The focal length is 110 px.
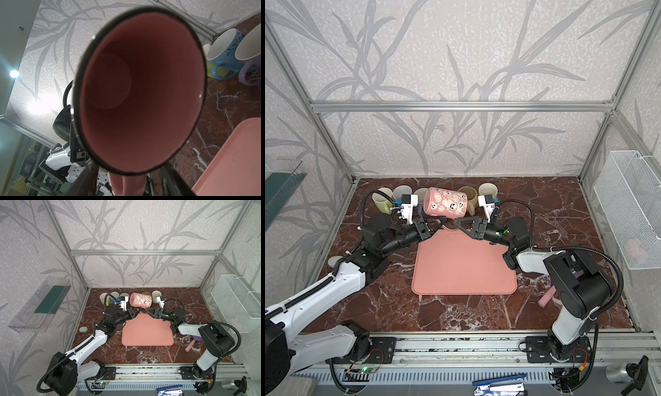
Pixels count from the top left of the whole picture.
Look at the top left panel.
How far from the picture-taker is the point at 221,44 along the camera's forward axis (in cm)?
33.6

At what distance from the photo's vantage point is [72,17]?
62.3 centimetres

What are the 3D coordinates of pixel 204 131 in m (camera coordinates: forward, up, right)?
(0.354, -0.099, 0.234)

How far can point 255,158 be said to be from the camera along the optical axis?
8.44 inches

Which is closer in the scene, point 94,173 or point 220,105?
point 94,173

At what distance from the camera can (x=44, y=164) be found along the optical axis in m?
0.376

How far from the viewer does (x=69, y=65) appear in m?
0.665

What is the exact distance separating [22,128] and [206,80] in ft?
3.347

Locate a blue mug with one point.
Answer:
(224, 50)

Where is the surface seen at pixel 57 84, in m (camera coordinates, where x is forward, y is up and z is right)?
(0.682, 0.082, -0.458)

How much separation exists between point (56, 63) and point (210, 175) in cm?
84.4

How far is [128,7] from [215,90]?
1.928ft

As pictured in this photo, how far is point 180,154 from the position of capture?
40.0 centimetres

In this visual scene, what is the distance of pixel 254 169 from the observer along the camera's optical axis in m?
0.209

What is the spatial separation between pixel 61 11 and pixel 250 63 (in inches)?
33.26

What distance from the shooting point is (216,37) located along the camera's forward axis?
550 millimetres

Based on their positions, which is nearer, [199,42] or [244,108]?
[199,42]

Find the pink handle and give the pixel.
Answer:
(123, 185)

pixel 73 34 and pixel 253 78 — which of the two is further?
pixel 73 34
